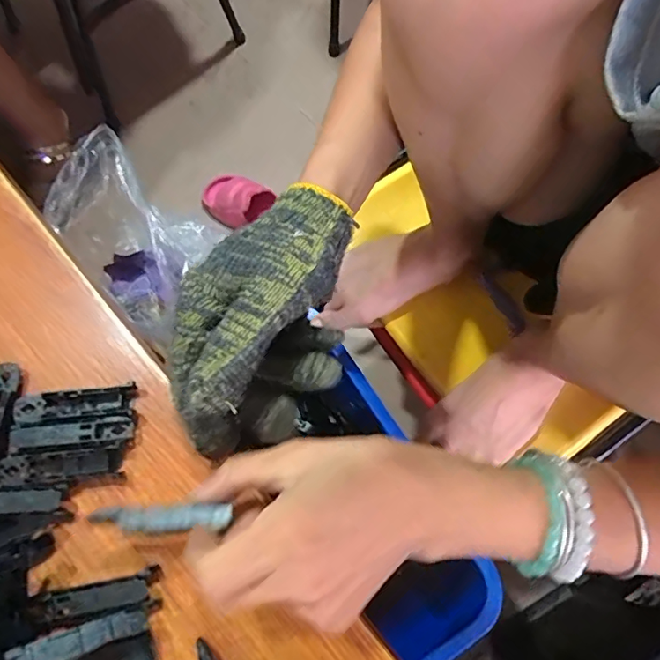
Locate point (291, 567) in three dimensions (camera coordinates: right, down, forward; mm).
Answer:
(-15, 90, 191)

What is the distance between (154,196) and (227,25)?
420mm

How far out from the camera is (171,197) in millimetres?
1048

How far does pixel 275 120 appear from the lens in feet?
3.81

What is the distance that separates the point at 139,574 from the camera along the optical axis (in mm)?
247

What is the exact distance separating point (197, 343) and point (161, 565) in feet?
0.38

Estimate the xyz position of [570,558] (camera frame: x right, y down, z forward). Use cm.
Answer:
(11.4, 10.8, 23.7)

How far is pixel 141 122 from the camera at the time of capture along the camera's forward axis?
1.07 metres

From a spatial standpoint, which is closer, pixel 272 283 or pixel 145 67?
pixel 272 283

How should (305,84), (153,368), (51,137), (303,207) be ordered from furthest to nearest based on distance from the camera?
1. (305,84)
2. (51,137)
3. (153,368)
4. (303,207)

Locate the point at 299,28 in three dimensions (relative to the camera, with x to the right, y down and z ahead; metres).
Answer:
(-0.069, -0.676, 1.144)

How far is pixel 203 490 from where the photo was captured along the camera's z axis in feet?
0.77

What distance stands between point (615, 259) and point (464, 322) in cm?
28.6

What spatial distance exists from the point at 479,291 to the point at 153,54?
89.9cm

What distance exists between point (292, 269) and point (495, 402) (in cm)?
27.1

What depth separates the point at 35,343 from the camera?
0.957 ft

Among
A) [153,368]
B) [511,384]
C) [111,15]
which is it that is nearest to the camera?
[153,368]

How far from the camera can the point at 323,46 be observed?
1.14m

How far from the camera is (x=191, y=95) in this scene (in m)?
1.12

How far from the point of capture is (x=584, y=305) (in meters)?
0.26

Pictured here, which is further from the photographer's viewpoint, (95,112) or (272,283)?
(95,112)

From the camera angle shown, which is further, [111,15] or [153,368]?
[111,15]

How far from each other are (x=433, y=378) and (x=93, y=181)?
0.61 m
